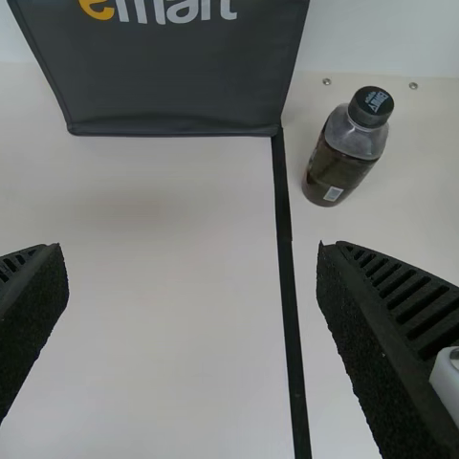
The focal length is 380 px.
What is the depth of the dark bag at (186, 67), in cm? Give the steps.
True size: about 28.9 cm
Edges: (41, 67), (293, 67)
Apparent size = 293 - 41 = 252 px
Depth = focal length * true size / apparent size = 380 * 28.9 / 252 = 43.6 cm
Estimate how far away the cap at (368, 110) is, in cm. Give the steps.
True size: about 4.2 cm
Edges: (361, 126), (380, 88)
Apparent size = sqrt((380 - 361)^2 + (126 - 88)^2) = 42 px
Depth = focal length * true size / apparent size = 380 * 4.2 / 42 = 38.0 cm
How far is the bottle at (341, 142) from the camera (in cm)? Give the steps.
True size: about 6.4 cm
Edges: (321, 134), (378, 158)
Apparent size = sqrt((378 - 321)^2 + (158 - 134)^2) = 62 px
Depth = focal length * true size / apparent size = 380 * 6.4 / 62 = 39.2 cm
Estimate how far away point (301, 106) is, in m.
0.56
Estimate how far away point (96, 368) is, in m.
0.40
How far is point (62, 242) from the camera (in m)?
0.46
